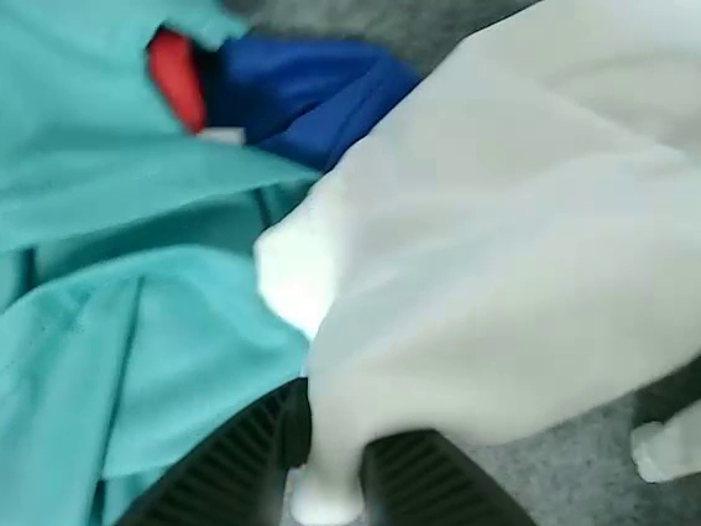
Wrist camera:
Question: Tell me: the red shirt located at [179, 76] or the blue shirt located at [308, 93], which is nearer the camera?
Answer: the red shirt

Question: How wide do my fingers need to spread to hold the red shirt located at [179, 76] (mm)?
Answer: about 14 millimetres

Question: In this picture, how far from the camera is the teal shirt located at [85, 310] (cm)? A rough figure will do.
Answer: about 17 centimetres

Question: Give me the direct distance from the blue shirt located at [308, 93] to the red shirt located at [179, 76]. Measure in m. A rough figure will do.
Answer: about 0.05 metres

